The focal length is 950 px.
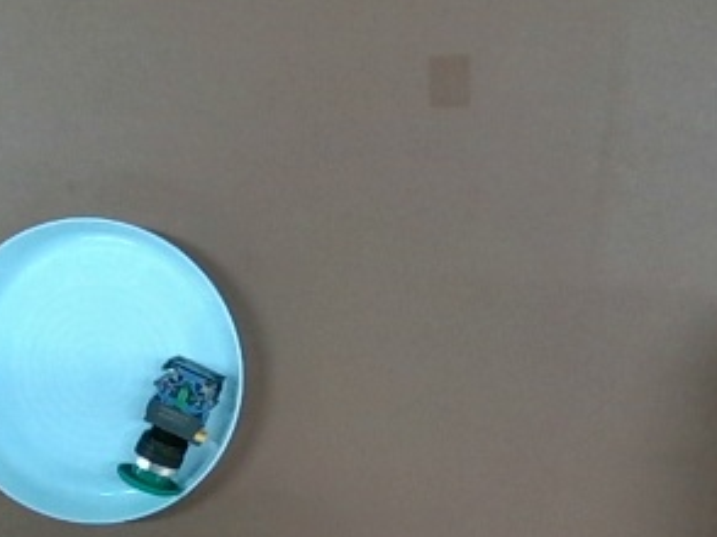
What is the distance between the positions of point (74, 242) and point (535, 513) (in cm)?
32.5

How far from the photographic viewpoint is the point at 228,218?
22.61 inches

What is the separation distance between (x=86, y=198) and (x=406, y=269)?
19.8 centimetres

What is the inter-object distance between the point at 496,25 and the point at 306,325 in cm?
20.9

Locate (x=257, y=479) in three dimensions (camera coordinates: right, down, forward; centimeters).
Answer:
(-6.2, 13.0, 57.6)

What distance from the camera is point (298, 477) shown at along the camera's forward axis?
57.5cm

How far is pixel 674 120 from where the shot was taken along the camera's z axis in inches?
21.80

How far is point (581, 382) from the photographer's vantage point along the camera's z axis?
56.1 cm

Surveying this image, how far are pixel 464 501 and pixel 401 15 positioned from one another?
0.29 meters

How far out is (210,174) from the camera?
574 millimetres

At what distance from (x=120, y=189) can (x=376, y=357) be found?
7.28 inches

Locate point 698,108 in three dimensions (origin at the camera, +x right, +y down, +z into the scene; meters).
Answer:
(0.198, -0.093, 0.552)

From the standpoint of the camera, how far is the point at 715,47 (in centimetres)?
55.1

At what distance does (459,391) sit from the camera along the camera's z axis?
22.30 inches

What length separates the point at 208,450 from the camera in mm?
562

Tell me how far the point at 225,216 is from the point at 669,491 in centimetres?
31.5

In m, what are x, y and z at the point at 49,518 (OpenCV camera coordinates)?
(-0.194, 0.157, 0.586)

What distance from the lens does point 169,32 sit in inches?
22.59
